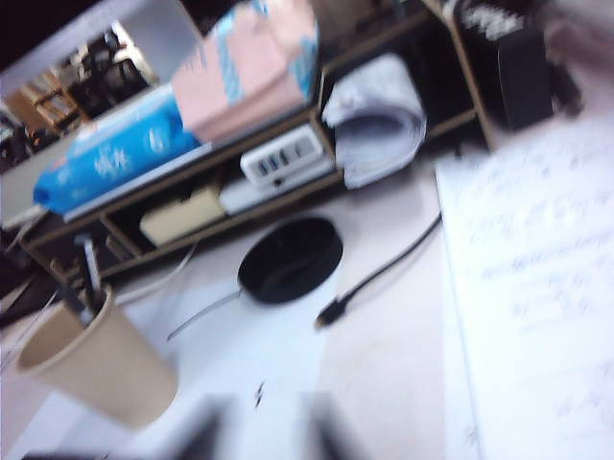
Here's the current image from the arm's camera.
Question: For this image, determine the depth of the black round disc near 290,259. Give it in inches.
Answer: 16 inches

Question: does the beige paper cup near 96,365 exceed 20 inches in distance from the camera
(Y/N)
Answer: N

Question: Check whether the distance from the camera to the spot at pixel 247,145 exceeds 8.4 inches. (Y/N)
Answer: Y

